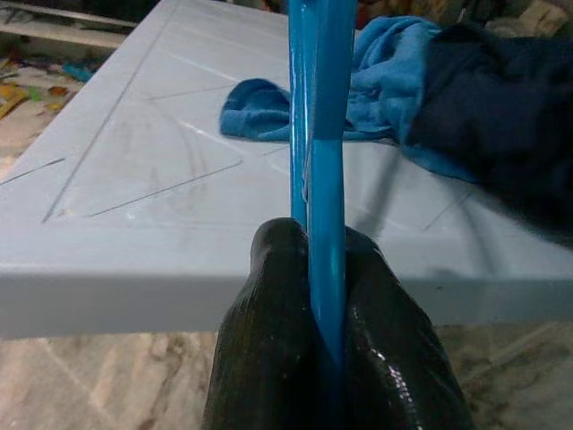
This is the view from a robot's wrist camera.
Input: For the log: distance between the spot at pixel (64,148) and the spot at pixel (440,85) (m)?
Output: Just about 0.260 m.
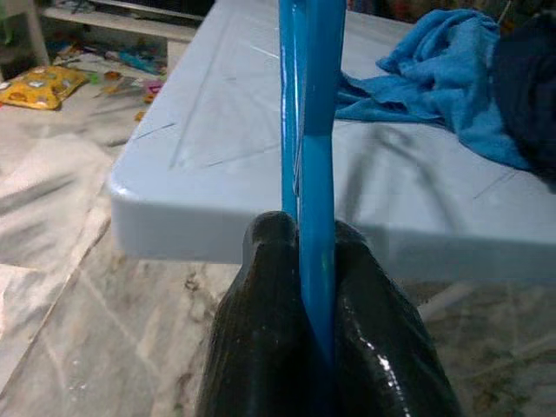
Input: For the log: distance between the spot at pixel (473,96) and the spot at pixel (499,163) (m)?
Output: Just about 0.061 m.
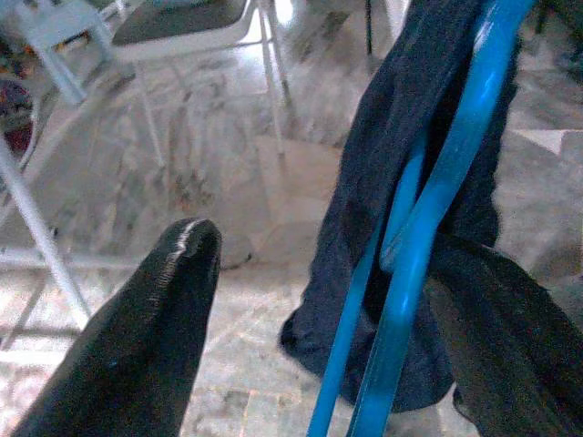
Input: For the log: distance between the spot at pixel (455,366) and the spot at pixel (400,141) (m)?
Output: Just about 0.063 m.
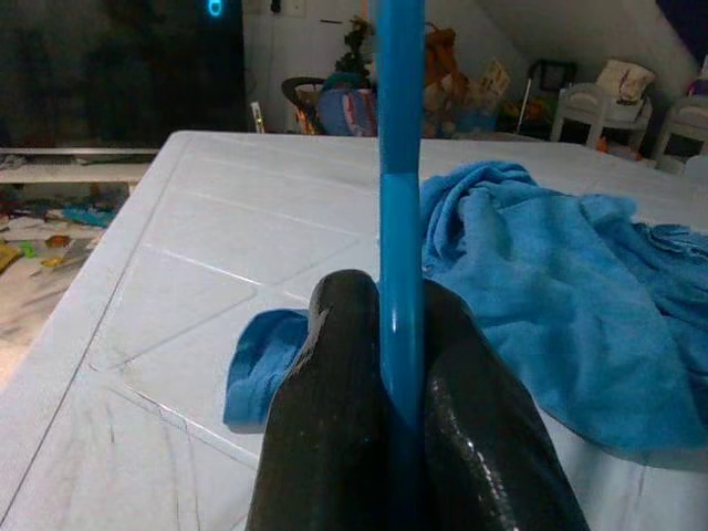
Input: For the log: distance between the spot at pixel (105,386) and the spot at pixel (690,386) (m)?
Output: Just about 0.287 m.
